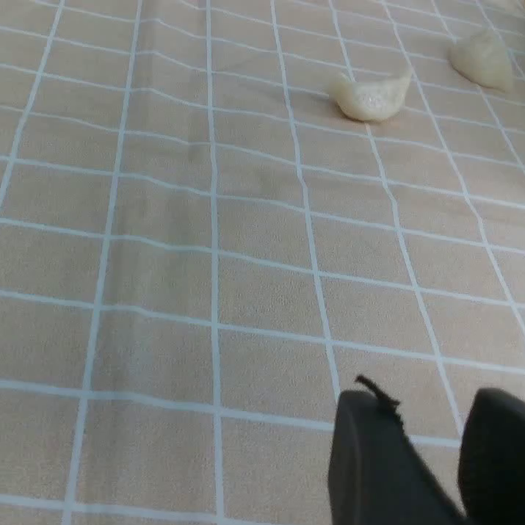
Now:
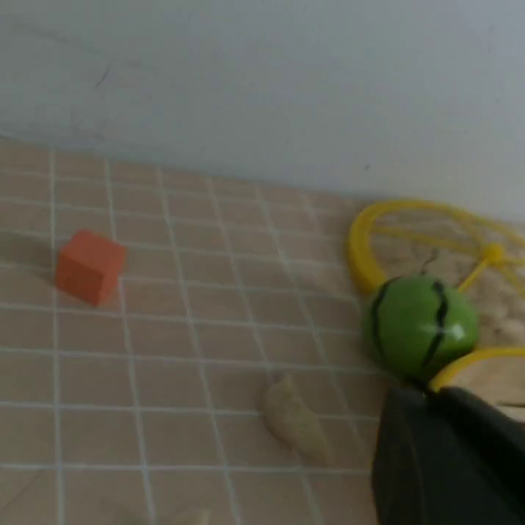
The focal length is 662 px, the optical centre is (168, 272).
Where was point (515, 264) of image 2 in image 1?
out of view
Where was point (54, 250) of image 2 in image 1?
out of view
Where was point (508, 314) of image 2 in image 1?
out of view
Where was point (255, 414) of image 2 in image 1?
[443, 61]
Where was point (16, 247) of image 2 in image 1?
out of view
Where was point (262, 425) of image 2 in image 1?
[450, 67]
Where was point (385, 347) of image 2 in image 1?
out of view
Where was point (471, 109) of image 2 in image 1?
out of view
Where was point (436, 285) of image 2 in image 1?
out of view
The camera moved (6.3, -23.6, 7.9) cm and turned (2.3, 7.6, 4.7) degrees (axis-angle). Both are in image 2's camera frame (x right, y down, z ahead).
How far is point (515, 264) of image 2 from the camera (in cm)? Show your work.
Same point in image 1: out of view, so can't triangulate
Depth ≈ 58.7 cm
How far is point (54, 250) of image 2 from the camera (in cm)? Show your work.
Same point in image 1: out of view, so can't triangulate
Depth ≈ 49.6 cm
